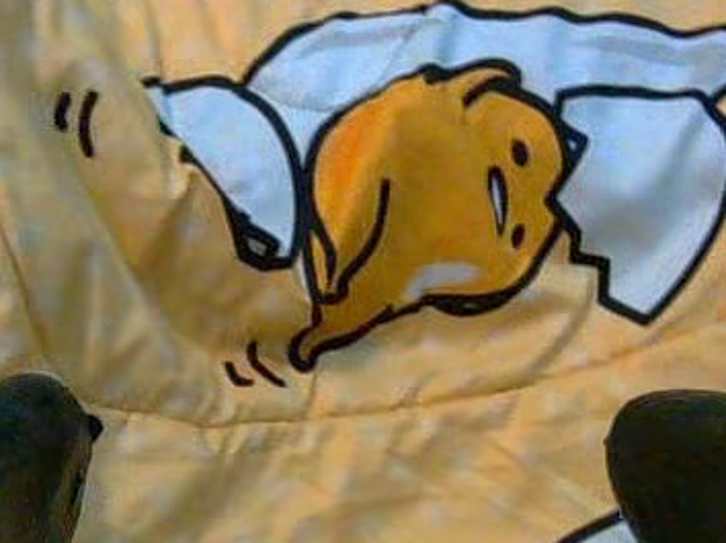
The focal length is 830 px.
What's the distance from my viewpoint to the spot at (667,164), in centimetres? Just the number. 39.7
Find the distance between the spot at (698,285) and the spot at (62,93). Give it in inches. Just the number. 11.5
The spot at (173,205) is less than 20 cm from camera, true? no
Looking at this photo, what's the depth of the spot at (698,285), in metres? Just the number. 0.399
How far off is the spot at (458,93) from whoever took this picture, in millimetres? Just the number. 389
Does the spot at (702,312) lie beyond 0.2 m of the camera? yes
